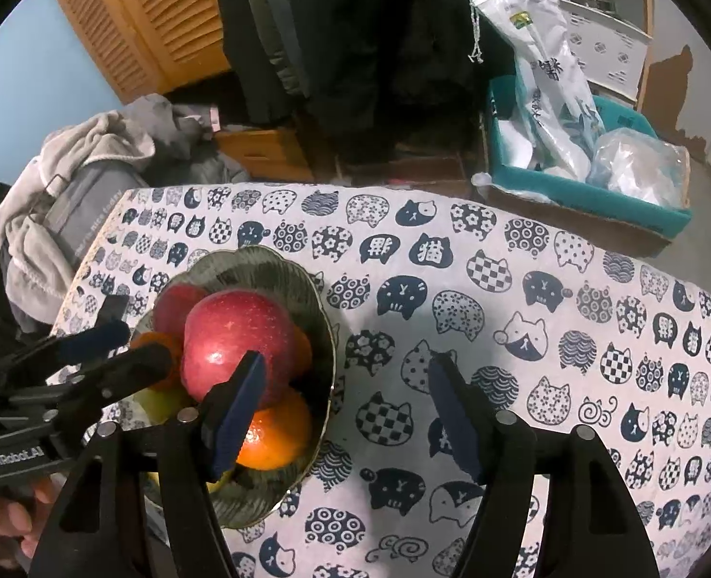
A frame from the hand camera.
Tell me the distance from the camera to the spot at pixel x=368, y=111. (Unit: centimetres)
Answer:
42.5
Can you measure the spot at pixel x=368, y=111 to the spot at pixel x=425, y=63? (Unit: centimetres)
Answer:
13.0
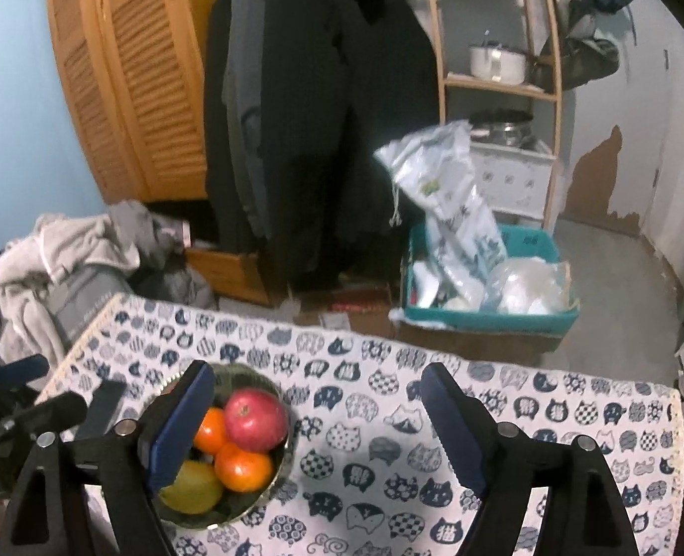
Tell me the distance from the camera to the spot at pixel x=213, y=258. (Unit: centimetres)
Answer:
95.8
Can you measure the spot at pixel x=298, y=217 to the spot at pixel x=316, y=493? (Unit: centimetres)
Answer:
47.9
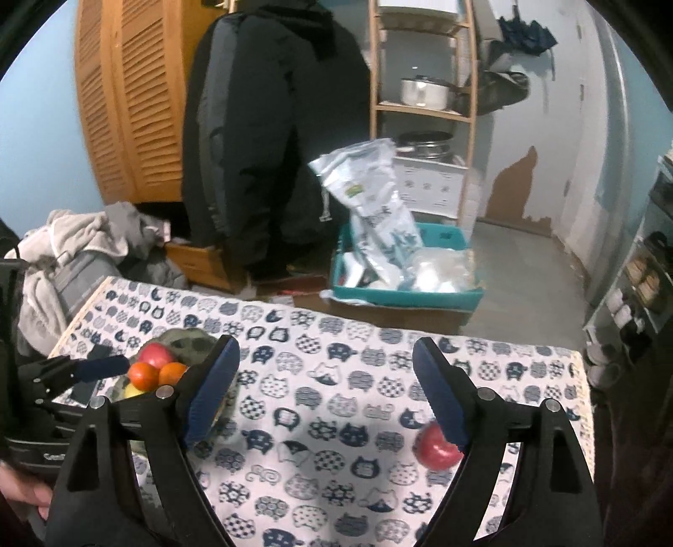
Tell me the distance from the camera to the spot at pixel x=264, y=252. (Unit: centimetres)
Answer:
69.2
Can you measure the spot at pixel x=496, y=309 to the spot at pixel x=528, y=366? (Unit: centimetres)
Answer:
69.0
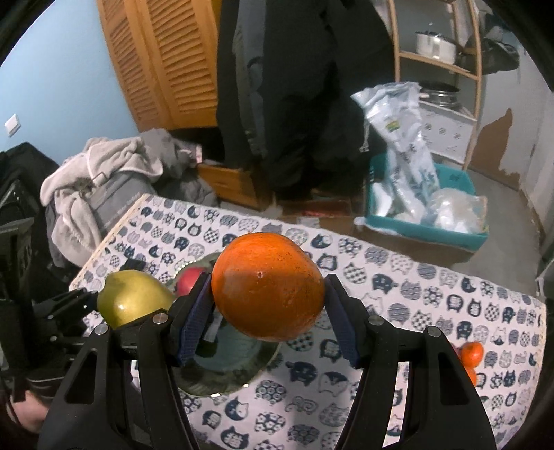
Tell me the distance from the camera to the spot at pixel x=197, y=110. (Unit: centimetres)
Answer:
71.2
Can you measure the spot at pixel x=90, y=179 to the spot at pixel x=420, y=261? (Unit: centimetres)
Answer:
97.9
